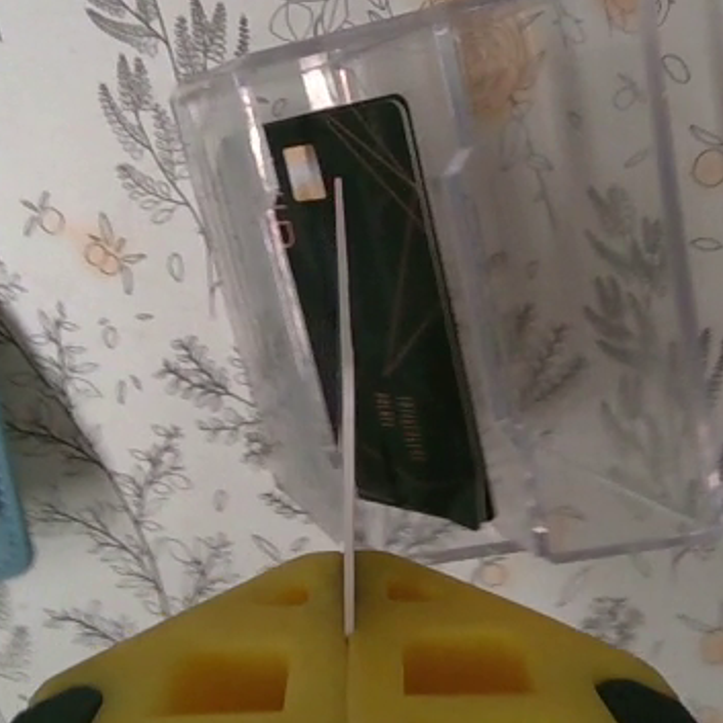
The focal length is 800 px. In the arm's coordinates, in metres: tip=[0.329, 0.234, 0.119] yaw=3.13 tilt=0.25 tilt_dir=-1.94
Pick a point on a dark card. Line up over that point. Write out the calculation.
Dark card: pixel (418, 443)
Going straight down, the gripper lands at: (308, 395)
Offset right in the picture ≈ 0.021 m
Offset up in the picture ≈ -0.008 m
Picture right, in the arm's axes = (cos(yaw), sin(yaw)) = (cos(3.13), sin(3.13)) = (-1.000, 0.012)
Picture up, in the arm's axes = (-sin(yaw), cos(yaw)) = (-0.012, -1.000)
Move = offset right × picture right + offset up × picture up = 0.021 × (-1.000, 0.012) + (-0.008) × (-0.012, -1.000) = (-0.021, 0.008) m
Target = tip + move = (0.329, 0.234) + (-0.021, 0.008) = (0.308, 0.242) m
Distance to move = √((-0.021)² + 0.008²) = 0.022 m
Lined up before the move (within 0.02 m)? 0.022 ≥ 0.02, so no
